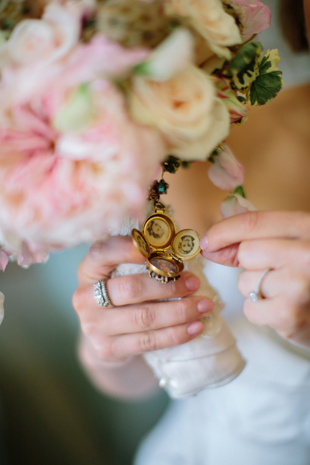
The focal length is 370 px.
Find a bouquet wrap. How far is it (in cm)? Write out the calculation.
Pixel: (197, 352)
Edges: (132, 220), (211, 386)
Span in the image = √((211 - 132)² + (386 - 220)²) = 184 px
Physical span ≈ 11.9 cm
Distance from the camera = focal length × physical span / span in the image = 370 × 11.9 / 184 = 23.9 cm
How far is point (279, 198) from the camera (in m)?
0.344
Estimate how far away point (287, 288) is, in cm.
18.5
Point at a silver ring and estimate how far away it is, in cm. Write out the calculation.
Pixel: (257, 290)
Edges: (252, 301), (266, 268)
Span in the image = √((266 - 252)² + (301 - 268)²) = 36 px
Physical span ≈ 1.9 cm
Distance from the camera = focal length × physical span / span in the image = 370 × 1.9 / 36 = 19.5 cm
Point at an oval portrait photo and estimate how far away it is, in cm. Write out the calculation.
Pixel: (157, 231)
Edges: (153, 217), (161, 246)
Span in the image = √((161 - 153)² + (246 - 217)²) = 30 px
Physical span ≈ 1.7 cm
Distance from the camera = focal length × physical span / span in the image = 370 × 1.7 / 30 = 21.0 cm
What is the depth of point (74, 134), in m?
0.125
